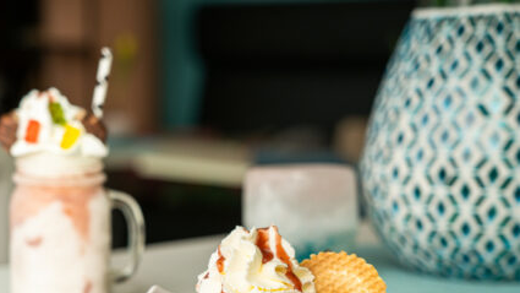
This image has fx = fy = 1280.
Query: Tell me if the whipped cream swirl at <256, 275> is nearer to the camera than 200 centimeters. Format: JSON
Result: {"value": true}
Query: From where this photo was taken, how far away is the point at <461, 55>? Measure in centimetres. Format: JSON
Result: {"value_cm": 108.8}
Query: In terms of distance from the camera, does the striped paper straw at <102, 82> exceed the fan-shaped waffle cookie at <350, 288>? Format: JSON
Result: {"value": true}
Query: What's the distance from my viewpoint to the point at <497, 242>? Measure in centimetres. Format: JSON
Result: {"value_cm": 107.1}
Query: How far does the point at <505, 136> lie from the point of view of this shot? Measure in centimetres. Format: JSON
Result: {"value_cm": 106.6}
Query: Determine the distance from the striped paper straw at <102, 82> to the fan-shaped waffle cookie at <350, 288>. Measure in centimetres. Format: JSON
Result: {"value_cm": 31.0}
